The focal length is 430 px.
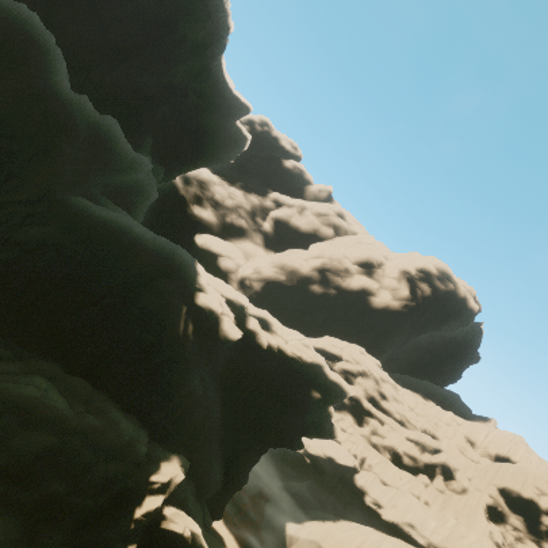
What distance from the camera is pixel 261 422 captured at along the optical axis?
32.3 metres

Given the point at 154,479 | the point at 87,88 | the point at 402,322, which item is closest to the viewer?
the point at 154,479

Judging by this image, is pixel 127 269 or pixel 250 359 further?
pixel 250 359

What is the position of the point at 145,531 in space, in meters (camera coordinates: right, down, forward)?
(-5.65, 11.25, 18.22)

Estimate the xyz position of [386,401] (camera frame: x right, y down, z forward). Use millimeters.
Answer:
(14216, 16695, 58863)

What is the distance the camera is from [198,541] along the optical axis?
19.1m

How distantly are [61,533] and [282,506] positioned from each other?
34.2 metres

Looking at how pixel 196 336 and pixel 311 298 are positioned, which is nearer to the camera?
pixel 196 336

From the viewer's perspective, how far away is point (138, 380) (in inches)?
923

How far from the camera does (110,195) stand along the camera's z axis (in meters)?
34.9

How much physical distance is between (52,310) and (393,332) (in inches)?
2680

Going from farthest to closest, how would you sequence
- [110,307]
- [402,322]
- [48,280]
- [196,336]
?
[402,322] → [196,336] → [110,307] → [48,280]

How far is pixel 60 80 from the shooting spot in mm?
21743

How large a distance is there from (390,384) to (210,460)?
1648 inches

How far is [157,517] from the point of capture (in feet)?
60.6

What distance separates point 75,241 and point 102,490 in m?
13.0

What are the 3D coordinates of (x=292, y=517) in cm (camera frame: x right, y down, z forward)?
(158, 2333, 4180)

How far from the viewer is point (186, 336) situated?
2511cm

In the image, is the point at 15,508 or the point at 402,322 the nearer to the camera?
the point at 15,508

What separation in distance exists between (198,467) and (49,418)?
422 inches

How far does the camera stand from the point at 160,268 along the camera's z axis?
2703cm

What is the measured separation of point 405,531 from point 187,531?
29.0 m

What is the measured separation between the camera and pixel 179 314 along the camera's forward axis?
2482cm
